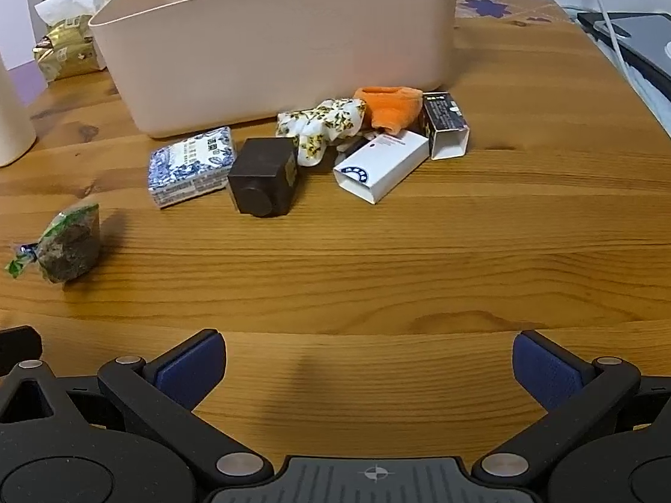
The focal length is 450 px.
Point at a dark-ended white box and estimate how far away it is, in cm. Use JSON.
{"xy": [444, 124], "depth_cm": 29.3}
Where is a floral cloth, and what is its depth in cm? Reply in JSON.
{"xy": [324, 124], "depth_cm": 27.7}
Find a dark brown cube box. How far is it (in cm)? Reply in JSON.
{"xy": [262, 178], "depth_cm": 25.7}
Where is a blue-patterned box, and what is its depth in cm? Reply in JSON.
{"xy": [192, 165], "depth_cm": 28.6}
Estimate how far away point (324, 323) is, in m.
0.222
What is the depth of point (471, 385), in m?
0.192
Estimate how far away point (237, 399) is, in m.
0.193
